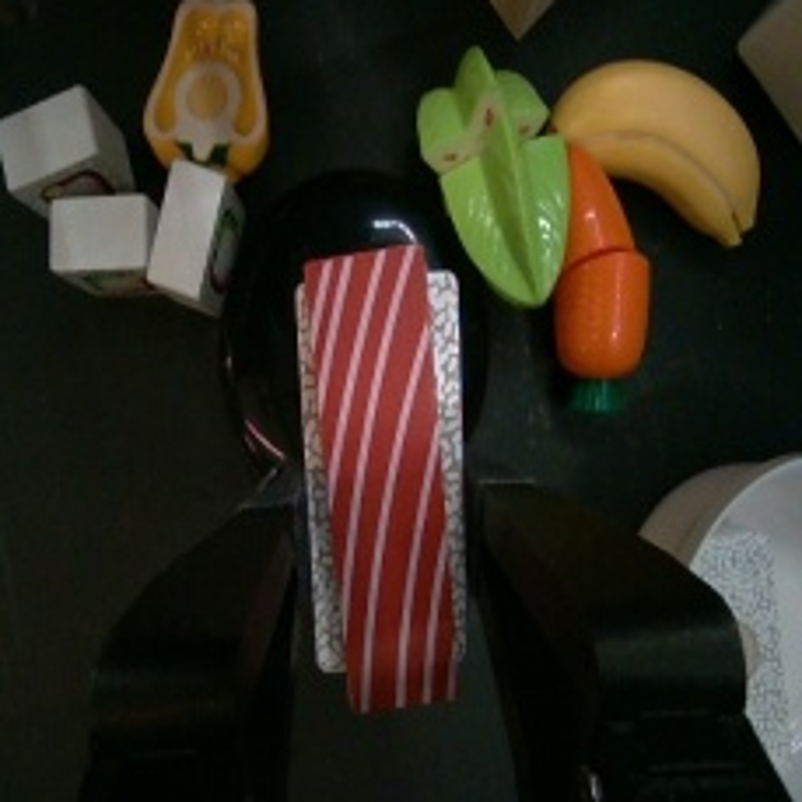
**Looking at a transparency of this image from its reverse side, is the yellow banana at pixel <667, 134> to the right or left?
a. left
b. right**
a

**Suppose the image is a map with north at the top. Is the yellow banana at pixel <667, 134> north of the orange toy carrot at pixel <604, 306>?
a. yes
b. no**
a

